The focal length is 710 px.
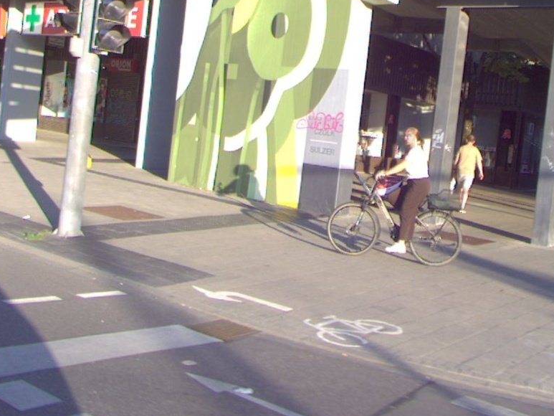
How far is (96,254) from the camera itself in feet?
28.9

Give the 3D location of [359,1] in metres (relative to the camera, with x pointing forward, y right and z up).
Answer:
(13.11, 1.57, 3.77)

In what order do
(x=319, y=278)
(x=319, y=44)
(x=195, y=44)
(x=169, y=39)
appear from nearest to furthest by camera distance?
(x=319, y=278) → (x=319, y=44) → (x=195, y=44) → (x=169, y=39)

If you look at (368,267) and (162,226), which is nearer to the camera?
(368,267)

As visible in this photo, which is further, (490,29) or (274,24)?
(490,29)

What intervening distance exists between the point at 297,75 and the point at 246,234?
438 cm

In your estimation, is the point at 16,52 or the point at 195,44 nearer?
the point at 195,44

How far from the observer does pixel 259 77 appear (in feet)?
48.2

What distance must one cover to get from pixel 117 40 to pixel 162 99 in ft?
32.8

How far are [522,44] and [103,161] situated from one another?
39.5ft

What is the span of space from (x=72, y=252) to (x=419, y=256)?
4.45 m

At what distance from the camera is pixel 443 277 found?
907 cm

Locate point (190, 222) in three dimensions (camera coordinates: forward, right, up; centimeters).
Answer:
(1162, -138, -22)

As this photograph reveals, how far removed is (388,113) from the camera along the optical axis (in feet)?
88.3

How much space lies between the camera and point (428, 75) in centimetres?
2872

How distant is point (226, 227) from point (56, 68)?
23740mm

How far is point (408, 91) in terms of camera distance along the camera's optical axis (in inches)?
1096

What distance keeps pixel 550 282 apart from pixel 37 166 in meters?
12.8

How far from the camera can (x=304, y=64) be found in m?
14.0

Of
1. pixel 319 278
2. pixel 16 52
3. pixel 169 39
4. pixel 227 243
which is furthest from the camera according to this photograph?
pixel 16 52

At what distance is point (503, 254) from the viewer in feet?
37.2

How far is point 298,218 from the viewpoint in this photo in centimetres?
1316

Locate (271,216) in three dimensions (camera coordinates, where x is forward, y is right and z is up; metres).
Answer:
(13.01, -0.08, -0.15)
